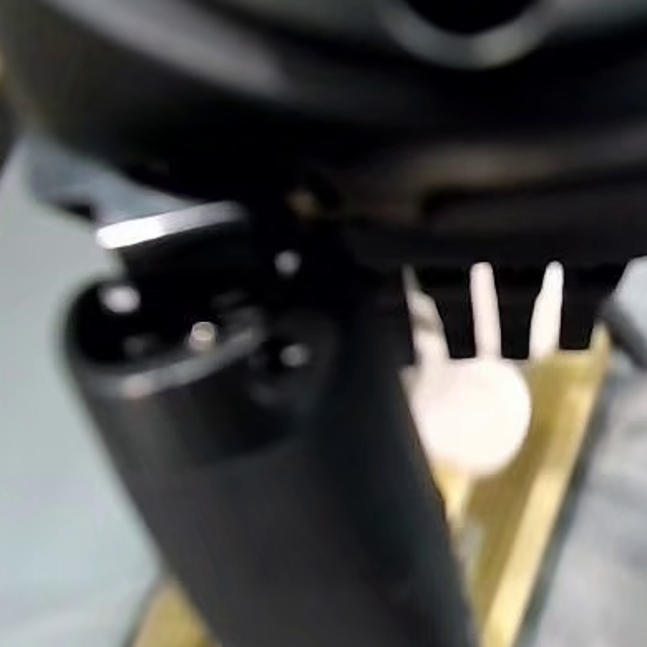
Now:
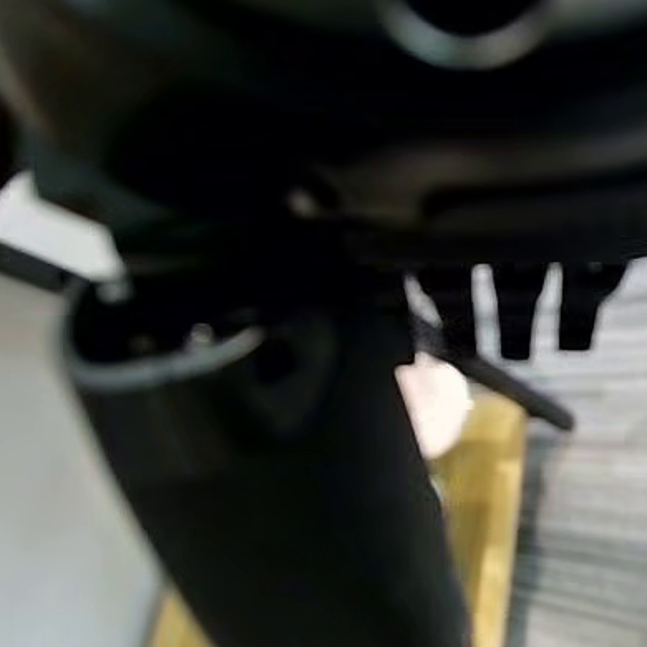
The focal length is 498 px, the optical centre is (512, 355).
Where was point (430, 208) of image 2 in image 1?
on the gripper
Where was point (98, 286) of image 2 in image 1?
on the gripper
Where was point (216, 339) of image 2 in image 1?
on the gripper
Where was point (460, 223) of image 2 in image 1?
on the gripper
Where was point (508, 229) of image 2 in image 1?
on the gripper
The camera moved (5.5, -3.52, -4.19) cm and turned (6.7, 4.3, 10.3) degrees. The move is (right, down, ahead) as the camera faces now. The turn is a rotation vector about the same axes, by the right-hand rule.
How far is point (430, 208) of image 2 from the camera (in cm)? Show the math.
Match in image 1: it moves with the camera, so can't triangulate
Estimated depth ≈ 5.9 cm
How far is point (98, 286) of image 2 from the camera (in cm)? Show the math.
Match in image 1: it moves with the camera, so can't triangulate
Estimated depth ≈ 7.3 cm
